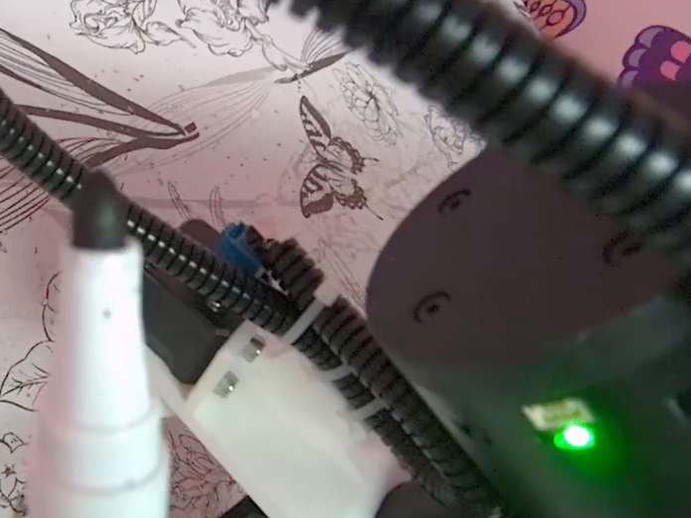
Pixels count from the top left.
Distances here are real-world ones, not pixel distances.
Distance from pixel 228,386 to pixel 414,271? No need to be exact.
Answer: Roughly 71mm.
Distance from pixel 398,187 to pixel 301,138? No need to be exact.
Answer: Roughly 79mm.
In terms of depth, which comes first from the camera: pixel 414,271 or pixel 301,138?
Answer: Pixel 414,271.
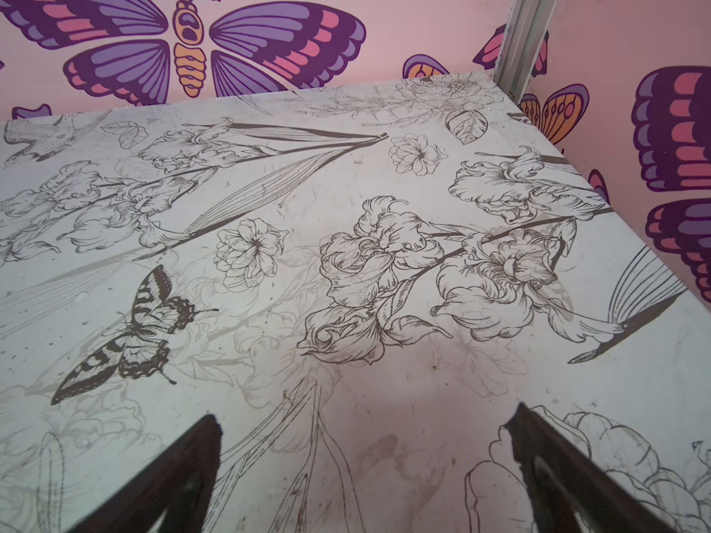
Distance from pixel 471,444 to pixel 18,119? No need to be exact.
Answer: Roughly 552mm.
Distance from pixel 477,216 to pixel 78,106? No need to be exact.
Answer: Roughly 478mm.
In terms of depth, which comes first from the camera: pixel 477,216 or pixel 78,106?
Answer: Pixel 477,216.
